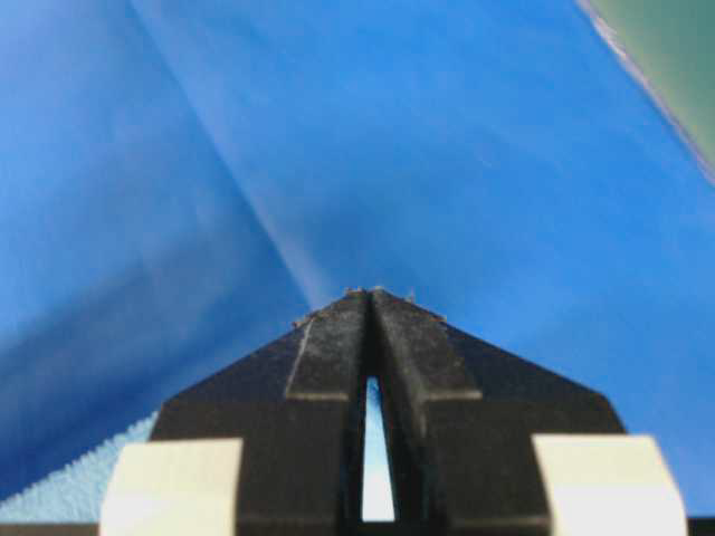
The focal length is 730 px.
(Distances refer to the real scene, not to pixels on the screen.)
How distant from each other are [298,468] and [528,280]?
0.728 ft

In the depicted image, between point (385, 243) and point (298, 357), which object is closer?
point (298, 357)

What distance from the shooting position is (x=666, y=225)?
29.1 centimetres

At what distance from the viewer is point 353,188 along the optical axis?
29.2cm

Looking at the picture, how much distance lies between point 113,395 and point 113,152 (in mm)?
98

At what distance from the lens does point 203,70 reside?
30.3 centimetres

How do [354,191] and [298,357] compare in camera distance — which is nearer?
[298,357]

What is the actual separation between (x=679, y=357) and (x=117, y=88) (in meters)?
0.248

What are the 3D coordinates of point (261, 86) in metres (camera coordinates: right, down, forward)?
(-0.038, -0.080, 0.302)

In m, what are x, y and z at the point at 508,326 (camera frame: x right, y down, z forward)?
(0.060, 0.019, 0.280)

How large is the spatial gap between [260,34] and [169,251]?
0.334 ft

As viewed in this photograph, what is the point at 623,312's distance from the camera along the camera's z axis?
0.926 ft

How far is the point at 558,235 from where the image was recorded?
29.0 cm

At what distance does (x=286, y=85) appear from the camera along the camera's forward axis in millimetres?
302

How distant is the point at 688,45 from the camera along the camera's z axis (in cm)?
31.2

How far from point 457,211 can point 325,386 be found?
0.207 metres

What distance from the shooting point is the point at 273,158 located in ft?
0.966

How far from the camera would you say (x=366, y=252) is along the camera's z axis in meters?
0.286

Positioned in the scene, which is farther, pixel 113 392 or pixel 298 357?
pixel 113 392

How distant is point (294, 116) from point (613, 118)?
133mm

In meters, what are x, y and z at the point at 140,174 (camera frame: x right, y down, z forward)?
(-0.085, -0.042, 0.291)
